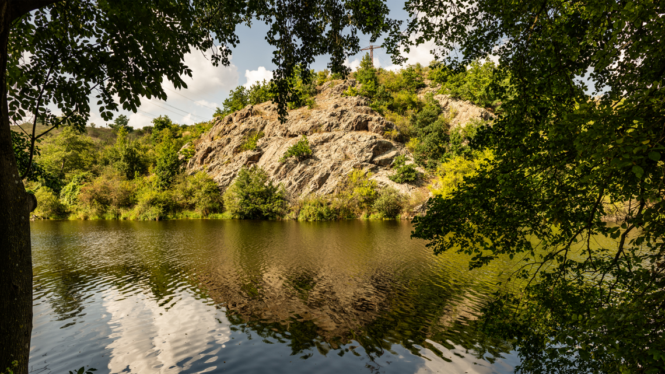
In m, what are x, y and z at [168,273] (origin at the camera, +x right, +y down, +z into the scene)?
(-7.56, 4.02, 12.81)

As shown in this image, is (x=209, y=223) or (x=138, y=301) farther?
(x=209, y=223)

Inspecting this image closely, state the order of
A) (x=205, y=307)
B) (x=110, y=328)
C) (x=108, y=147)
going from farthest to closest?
(x=108, y=147) → (x=205, y=307) → (x=110, y=328)

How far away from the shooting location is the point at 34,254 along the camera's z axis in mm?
15984

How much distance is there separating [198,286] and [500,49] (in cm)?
1254

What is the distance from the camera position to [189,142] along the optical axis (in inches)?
2359

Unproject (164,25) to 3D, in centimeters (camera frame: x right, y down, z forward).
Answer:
(-218, -209, 359)

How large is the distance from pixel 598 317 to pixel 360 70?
68102 millimetres

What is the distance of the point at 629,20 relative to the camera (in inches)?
117

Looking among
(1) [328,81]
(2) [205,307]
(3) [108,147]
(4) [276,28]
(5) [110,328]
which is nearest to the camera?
(4) [276,28]

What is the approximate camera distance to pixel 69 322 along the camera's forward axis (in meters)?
7.97

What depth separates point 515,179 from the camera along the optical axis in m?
4.79

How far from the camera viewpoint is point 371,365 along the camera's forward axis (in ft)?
20.5

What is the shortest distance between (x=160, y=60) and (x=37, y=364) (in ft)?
24.3

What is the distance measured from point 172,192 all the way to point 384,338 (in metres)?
44.9

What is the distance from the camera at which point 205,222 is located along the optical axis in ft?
116

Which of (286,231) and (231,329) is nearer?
(231,329)

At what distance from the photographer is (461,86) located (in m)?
56.6

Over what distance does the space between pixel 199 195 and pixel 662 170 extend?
47354 mm

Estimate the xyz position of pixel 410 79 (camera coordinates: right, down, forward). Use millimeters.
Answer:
(19225, -26443, 67938)

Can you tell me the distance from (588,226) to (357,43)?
538cm

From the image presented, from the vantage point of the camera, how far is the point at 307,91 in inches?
2414
